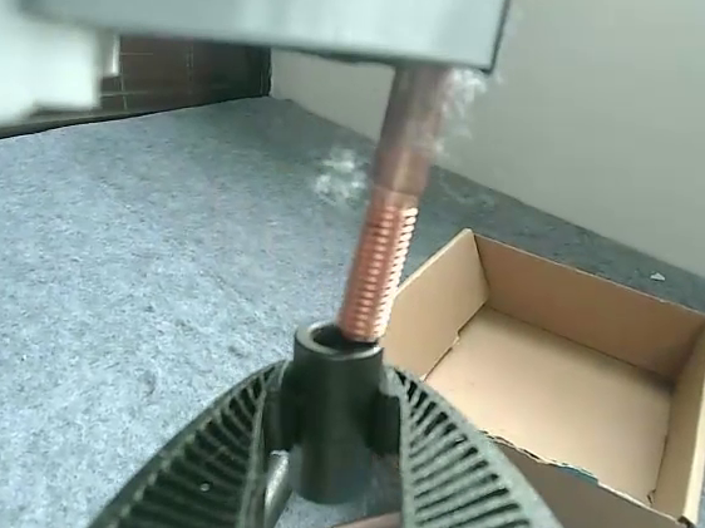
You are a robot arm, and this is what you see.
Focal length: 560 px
how far away is the point at 424,251 from the camera in this shot
I need it in cm.

44.2 centimetres

Let me know how far beyond the point at 487,385 the point at 196,195 sits along the viewing direction. I need it in cm.

18.6 centimetres

Camera-to-point at 146,154 range? I need it in cm.

56.9 centimetres

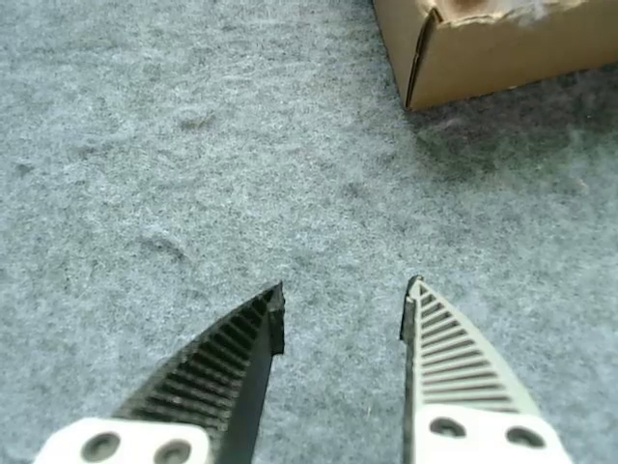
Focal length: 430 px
how far away is the point at 16,360 from the camera in this shot
I need it in cm.

15.5 centimetres

Camera-to-point at 612,138 range? I need it in cm.

15.1 centimetres

